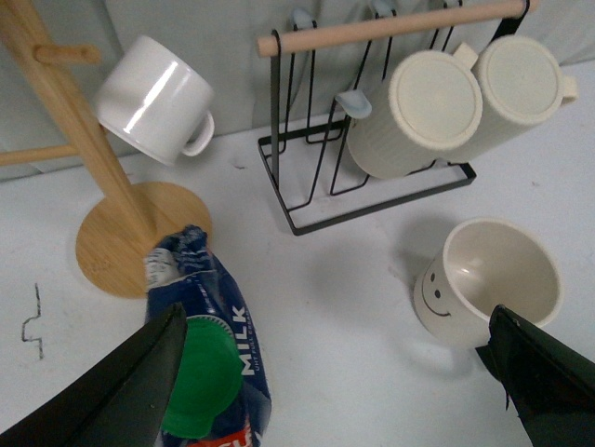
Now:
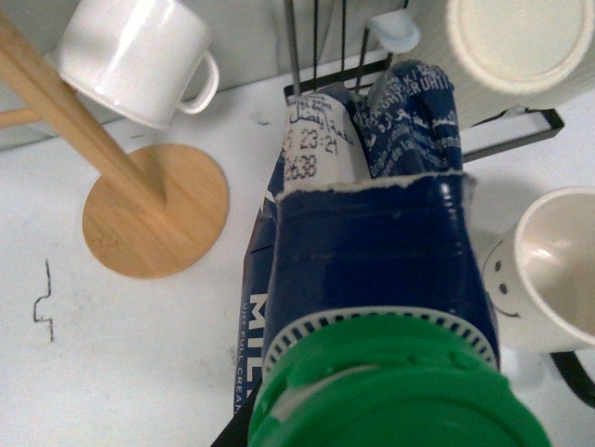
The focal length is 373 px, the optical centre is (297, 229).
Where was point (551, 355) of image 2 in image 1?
[476, 349]
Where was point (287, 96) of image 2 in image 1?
[261, 146]
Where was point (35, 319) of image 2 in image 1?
[24, 339]
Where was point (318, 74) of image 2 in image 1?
[287, 130]
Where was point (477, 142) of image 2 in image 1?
[414, 187]
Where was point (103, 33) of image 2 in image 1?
[135, 91]
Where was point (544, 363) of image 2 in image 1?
[472, 358]
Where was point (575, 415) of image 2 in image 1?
[497, 397]
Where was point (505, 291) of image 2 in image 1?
[439, 296]
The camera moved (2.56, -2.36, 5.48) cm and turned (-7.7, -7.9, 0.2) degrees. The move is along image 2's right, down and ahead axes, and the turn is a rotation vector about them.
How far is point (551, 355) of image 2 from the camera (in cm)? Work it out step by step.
In image 1: (476, 349)
Lens distortion: small
With the camera's turn undone = (476, 349) rotated by (7.7, 7.9, -0.2) degrees = (537, 302)
Parallax in y = 302 − 355 = -53 px
Pixels from centre = 302 − 229 = 73 px
Depth = (focal length × move down − pixels from centre × move ahead) ÷ parallax = (373 × (-2.36) − 73 × 5.48) ÷ (-53) = (-880.28 − 400.04) ÷ (-53) = -1280.32 ÷ (-53) = 24.2 cm
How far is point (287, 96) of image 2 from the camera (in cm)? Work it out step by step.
In image 1: (261, 146)
Lens distortion: small
With the camera's turn undone = (261, 146) rotated by (7.7, 7.9, -0.2) degrees = (312, 92)
Parallax in x = 312 − 287 = 25 px
Pixels from centre = 312 − 297 = 15 px
Depth = (focal length × move right − pixels from centre × move ahead) ÷ parallax = (373 × 2.56 − 15 × 5.48) ÷ 25 = (954.88 − 82.2) ÷ 25 = 872.68 ÷ 25 = 34.9 cm
